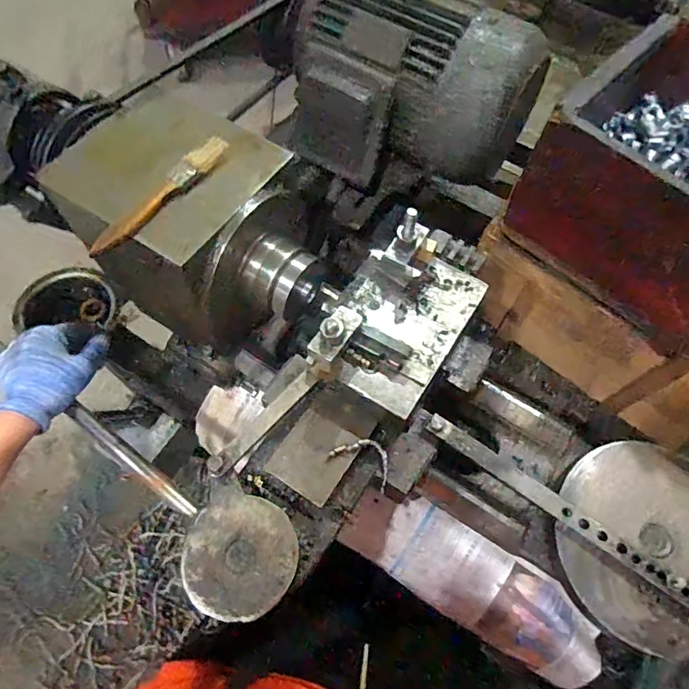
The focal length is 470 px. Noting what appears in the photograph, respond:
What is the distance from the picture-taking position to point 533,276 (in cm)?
57.3

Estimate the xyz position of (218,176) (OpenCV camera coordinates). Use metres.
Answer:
(-0.160, -0.212, 0.618)

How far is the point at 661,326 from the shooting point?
0.492 meters

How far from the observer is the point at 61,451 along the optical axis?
130.1cm

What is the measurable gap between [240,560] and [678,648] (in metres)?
0.389

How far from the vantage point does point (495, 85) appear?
1.791 feet

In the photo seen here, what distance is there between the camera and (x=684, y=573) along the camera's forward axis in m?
0.427

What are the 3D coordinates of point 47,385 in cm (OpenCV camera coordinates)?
(-28.3, 4.0, 45.4)

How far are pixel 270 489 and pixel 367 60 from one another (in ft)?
1.635

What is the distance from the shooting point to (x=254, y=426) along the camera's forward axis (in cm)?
44.8

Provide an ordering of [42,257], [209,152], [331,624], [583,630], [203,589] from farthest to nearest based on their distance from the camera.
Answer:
1. [42,257]
2. [331,624]
3. [583,630]
4. [209,152]
5. [203,589]

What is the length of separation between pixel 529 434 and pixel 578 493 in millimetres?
84

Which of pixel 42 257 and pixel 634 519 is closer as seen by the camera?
pixel 634 519

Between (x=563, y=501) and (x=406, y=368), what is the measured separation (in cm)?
19.4

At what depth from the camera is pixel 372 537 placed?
54.9 centimetres

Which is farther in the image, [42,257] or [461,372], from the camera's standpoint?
[42,257]

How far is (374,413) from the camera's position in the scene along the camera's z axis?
1.523 feet

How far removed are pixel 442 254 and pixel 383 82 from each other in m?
0.210

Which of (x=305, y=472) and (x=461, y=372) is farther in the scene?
(x=461, y=372)

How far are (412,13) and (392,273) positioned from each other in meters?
0.327

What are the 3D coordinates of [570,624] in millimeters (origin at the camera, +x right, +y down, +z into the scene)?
(239, 297, 482)

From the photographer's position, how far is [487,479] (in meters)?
0.503

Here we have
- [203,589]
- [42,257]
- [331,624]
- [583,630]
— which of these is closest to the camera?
[203,589]
